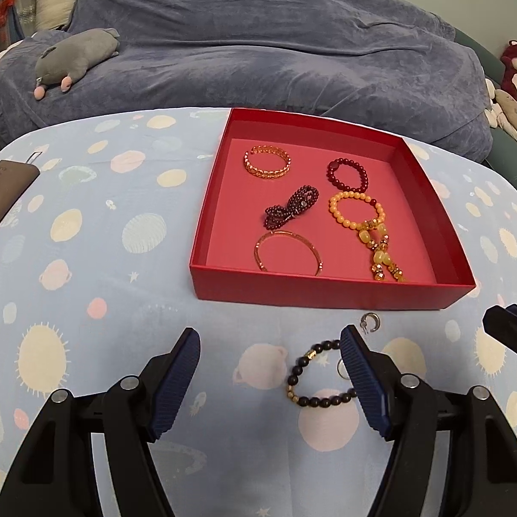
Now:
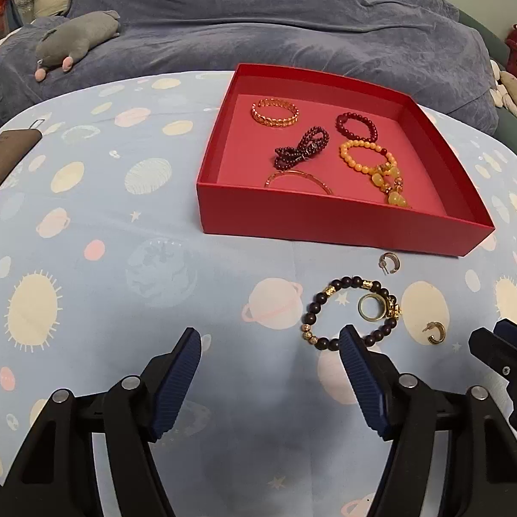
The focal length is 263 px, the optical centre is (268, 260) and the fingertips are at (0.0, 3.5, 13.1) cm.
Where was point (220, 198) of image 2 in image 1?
[212, 276]
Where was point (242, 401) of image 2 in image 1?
[233, 447]
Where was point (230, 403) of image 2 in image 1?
[223, 449]
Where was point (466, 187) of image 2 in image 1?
[452, 242]
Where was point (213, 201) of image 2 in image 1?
[204, 277]
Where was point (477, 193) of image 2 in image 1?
[462, 249]
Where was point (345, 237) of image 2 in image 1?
[329, 303]
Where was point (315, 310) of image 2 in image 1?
[297, 373]
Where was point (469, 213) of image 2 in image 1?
[453, 273]
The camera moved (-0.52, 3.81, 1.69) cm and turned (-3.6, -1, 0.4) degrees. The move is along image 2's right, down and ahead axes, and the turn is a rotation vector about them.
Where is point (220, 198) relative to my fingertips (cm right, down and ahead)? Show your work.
Same point in image 1: (212, 276)
Lens distortion: small
Corrected for the turn = (212, 276) rotated by (3.6, 1, -0.4) degrees = (217, 260)
Shift in y = 260 − 198 = 62 px
Pixels from centre = 260 − 260 = 0 px
Depth = (focal length × move down − pixels from centre × move ahead) / shift = (263 × 3.81 − 0 × 1.69) / 62 = (1002.03 − 0) / 62 = 1002.03 / 62 = 16.2 cm
Right of the camera = (x − centre x) × depth / focal length = (220 − 268) × 16.2 / 263 = -3.0 cm
Down from the camera = (y − centre y) × depth / focal length = (198 − 260) × 16.2 / 263 = -3.8 cm
From the fingertips = (right, down, depth) − fingertips = (-3.0, -3.8, 16.2) − (0.0, 3.5, 13.1) = (-3.0, -7.3, 3.1) cm
Would the fingertips close on that exact spot? no
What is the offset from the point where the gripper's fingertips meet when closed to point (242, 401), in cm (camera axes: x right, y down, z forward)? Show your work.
Same point in image 1: (233, 447)
Lens distortion: too large to triangulate
Estimated depth ≈ 13.9 cm
Right of the camera ≈ -1.6 cm
Down from the camera ≈ 8.3 cm
From the fingertips = (right, down, depth) − fingertips = (-1.6, 8.3, 13.9) − (0.0, 3.5, 13.1) = (-1.6, 4.8, 0.8) cm
Would the fingertips close on that exact spot? no
